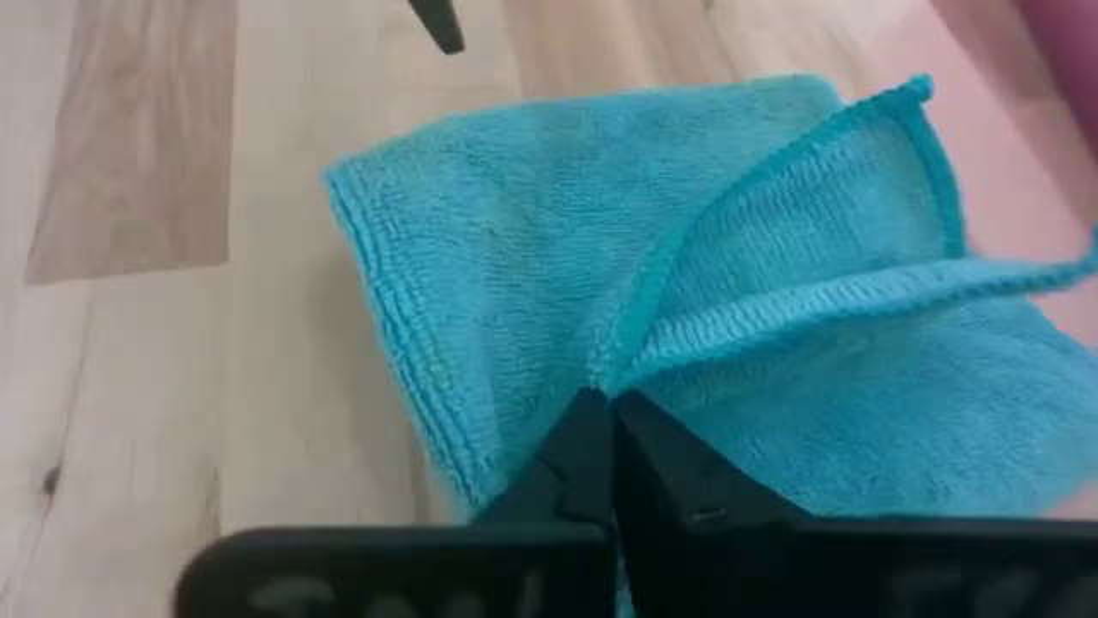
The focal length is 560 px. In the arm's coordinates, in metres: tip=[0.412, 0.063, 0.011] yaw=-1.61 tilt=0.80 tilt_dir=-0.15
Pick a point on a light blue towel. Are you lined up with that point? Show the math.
Light blue towel: pixel (688, 242)
Going straight down, the gripper lands at: (582, 437)
Error right in the image ≈ 0.019 m
Error up in the image ≈ 0.039 m
Image right, in the arm's axes = (cos(yaw), sin(yaw)) = (cos(-1.61), sin(-1.61)) = (-0.039, -0.999)
Image up, in the arm's axes = (-sin(yaw), cos(yaw)) = (0.999, -0.039)
Move = error right · image right + error up · image up = 0.019 · (-0.039, -0.999) + 0.039 · (0.999, -0.039) = (0.038, -0.021) m
Target = tip + move = (0.412, 0.063) + (0.038, -0.021) = (0.450, 0.042) m
Distance to move = √(0.038² + (-0.021)²) = 0.043 m
Lined up (within 0.02 m)? 0.043 ≥ 0.02, so no
